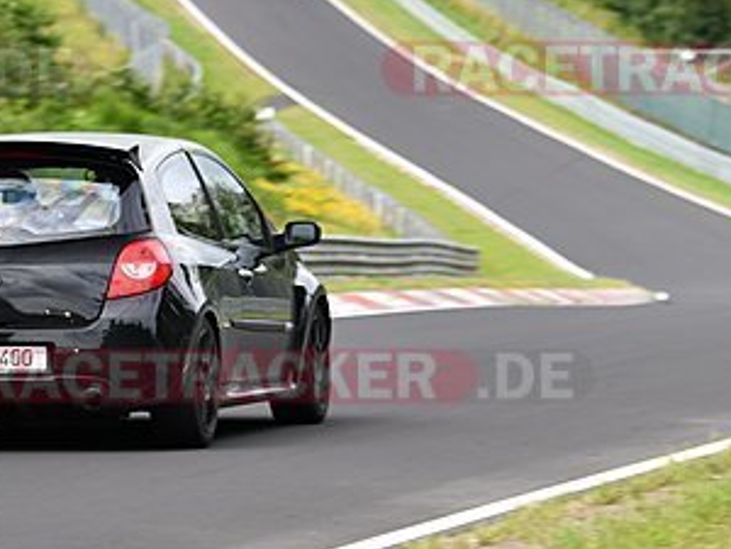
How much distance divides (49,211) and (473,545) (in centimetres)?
365

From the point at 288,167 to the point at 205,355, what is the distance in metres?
37.5

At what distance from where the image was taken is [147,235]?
42.0 ft

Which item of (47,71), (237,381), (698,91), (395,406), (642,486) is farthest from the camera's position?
(698,91)

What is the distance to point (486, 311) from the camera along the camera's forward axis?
93.5ft

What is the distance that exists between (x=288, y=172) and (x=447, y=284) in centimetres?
1337

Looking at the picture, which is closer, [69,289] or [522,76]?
[69,289]

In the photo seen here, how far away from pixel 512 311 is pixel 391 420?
13.4 meters

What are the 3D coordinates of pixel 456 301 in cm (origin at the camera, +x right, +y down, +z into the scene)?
(106, 31, 3107)

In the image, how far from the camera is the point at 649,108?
6541 centimetres

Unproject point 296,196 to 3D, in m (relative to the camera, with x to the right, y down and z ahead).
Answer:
(-1.25, -1.41, 47.89)

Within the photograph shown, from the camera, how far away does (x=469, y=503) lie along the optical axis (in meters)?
11.4

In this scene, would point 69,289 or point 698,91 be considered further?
point 698,91

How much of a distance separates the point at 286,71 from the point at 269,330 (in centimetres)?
5368

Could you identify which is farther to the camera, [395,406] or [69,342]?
[395,406]

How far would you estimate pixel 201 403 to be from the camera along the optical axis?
43.0 feet

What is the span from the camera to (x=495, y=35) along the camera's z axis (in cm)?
7477

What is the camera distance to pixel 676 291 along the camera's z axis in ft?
138

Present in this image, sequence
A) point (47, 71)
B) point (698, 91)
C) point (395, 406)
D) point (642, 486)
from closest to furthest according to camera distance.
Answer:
point (642, 486), point (395, 406), point (47, 71), point (698, 91)

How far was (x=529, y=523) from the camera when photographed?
10.5 metres

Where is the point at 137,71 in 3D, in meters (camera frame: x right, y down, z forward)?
(-4.53, -4.02, 52.53)

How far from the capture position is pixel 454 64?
71084 millimetres

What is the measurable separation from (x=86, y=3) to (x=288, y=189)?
24317 mm
